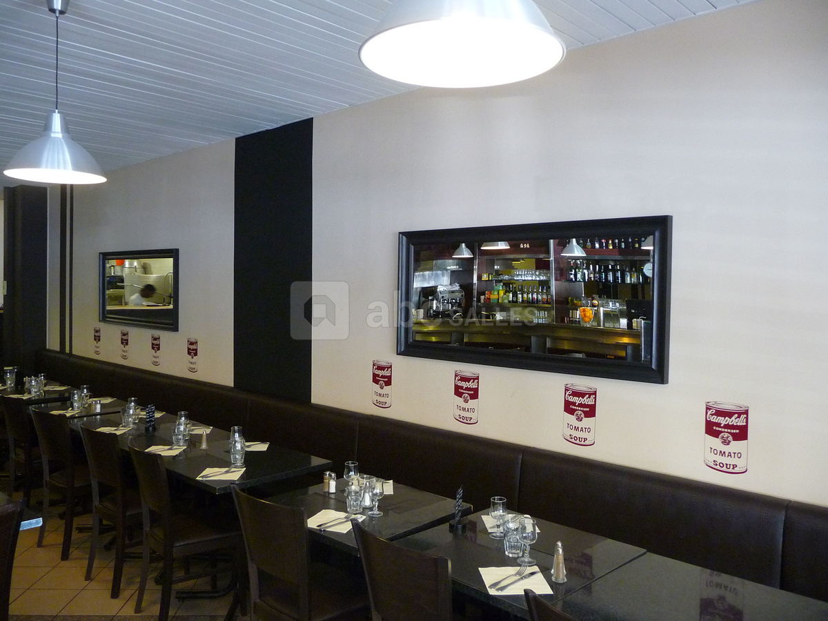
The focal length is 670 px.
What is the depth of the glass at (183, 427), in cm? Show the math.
Edge pixels: (185, 411), (185, 440)
Actual size: about 18.0 cm
Apparent size = 440 - 411 = 29 px
Depth = focal length * actual size / apparent size = 670 * 18.0 / 29 = 415.9 cm
